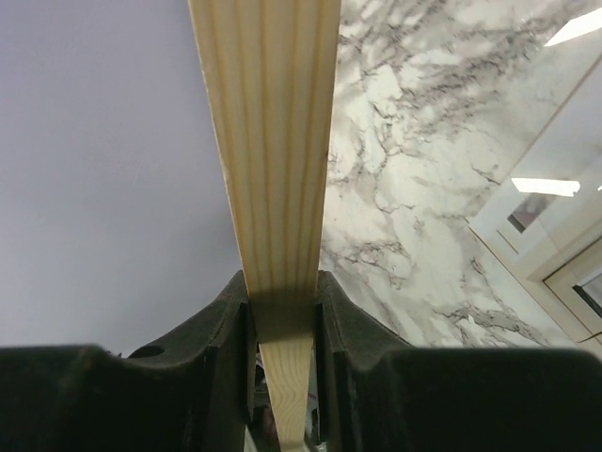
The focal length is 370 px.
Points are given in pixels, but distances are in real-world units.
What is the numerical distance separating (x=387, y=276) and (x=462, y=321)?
0.099m

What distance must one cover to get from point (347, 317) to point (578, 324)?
18.7 centimetres

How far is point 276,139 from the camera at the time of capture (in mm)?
78

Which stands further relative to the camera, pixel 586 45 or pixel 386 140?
pixel 386 140

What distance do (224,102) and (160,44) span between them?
80.1cm

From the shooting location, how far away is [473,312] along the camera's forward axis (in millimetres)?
289

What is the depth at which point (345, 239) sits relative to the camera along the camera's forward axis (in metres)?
0.448

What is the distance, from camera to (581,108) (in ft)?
0.566

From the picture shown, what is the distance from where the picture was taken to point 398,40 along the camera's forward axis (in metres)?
0.268

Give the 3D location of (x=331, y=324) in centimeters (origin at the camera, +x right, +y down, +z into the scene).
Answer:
(0.7, 2.3, 8.9)

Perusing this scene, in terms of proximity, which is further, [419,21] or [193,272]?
[193,272]

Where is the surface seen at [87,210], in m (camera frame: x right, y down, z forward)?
(-0.442, -0.036, 0.750)

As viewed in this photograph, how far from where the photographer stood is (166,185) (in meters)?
0.803

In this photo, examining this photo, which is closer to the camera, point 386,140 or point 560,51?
point 560,51

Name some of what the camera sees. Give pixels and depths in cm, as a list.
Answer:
- moulding [269, 141]: 7.8 cm

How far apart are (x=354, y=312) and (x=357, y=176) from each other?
295mm

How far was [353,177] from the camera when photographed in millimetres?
387

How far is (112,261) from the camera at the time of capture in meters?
0.791
